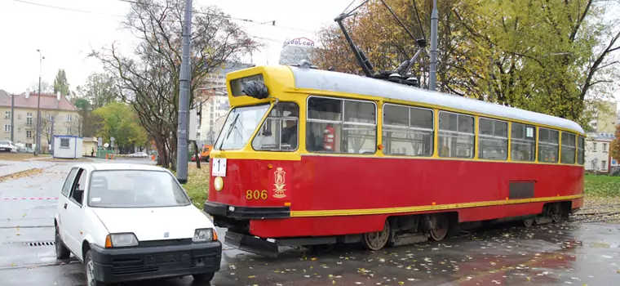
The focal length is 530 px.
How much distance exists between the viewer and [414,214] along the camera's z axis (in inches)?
401

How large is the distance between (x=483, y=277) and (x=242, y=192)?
3822mm

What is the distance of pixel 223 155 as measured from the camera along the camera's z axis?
8.52m

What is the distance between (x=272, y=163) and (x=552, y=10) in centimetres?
1973

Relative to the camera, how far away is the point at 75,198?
7312mm

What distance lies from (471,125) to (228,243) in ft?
19.4

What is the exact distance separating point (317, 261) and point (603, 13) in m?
23.0

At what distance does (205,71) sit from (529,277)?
82.7ft

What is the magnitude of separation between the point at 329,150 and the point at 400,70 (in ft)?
17.0

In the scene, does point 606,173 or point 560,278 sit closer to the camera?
point 560,278

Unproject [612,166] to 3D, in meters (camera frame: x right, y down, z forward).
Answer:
(43.33, 3.33, 76.00)

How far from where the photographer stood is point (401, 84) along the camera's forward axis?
416 inches

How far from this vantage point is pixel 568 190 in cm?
1517

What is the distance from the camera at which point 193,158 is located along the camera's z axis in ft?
218

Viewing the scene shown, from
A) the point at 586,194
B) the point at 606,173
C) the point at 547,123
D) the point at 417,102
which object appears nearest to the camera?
the point at 417,102

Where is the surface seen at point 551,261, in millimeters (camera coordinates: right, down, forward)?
(4181, 2059, 9195)

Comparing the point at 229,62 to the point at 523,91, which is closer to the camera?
the point at 523,91

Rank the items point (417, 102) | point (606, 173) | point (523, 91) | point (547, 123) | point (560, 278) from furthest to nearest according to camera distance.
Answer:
point (606, 173) → point (523, 91) → point (547, 123) → point (417, 102) → point (560, 278)

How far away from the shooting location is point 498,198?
1216 centimetres

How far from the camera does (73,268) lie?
25.0 ft

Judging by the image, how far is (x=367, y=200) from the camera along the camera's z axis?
9.20 meters

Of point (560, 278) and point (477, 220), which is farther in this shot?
point (477, 220)

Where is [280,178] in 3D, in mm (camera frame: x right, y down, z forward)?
(-462, 551, 8227)
